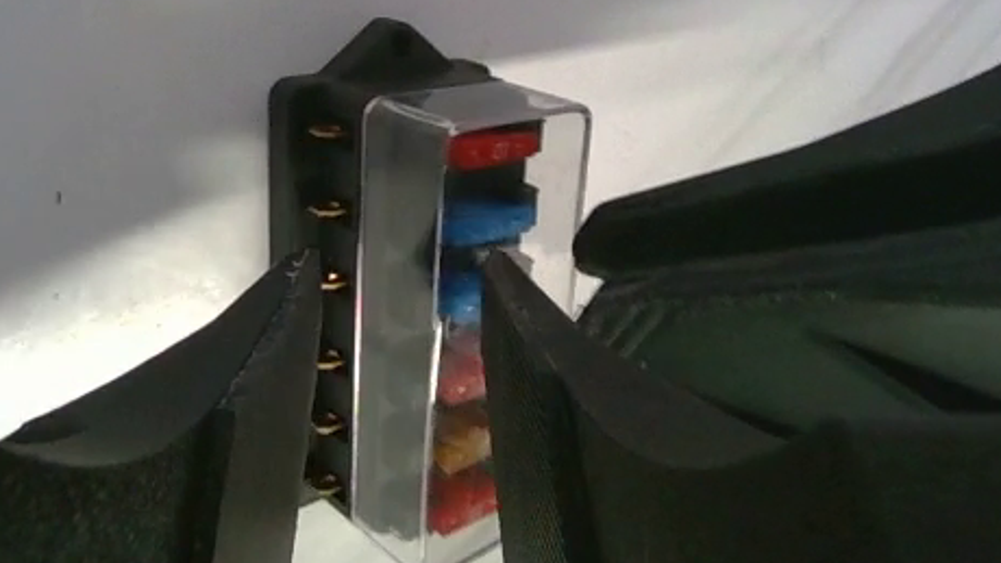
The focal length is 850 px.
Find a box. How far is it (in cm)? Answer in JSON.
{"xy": [421, 331], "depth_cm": 15.8}
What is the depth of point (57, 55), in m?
0.138
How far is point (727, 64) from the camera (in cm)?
26.0
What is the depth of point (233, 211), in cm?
16.5
